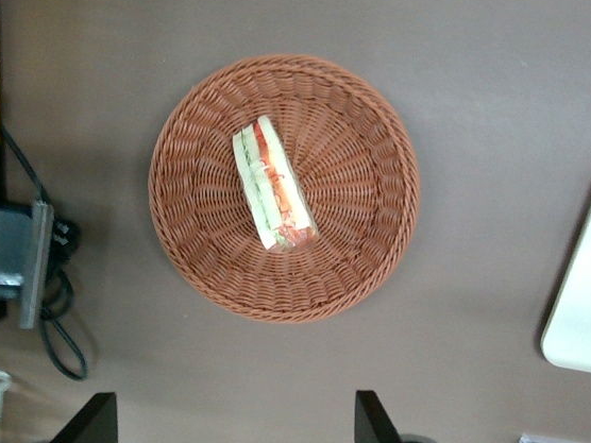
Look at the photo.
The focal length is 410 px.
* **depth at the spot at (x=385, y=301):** 52.8 cm.
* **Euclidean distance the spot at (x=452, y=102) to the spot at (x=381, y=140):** 10.0 cm.
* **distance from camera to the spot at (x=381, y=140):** 44.9 cm.
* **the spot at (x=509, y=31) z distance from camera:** 45.3 cm.
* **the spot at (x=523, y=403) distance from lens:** 55.6 cm.
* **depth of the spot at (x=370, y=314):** 53.3 cm.
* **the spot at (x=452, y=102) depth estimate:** 47.2 cm.
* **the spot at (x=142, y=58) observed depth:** 47.2 cm.
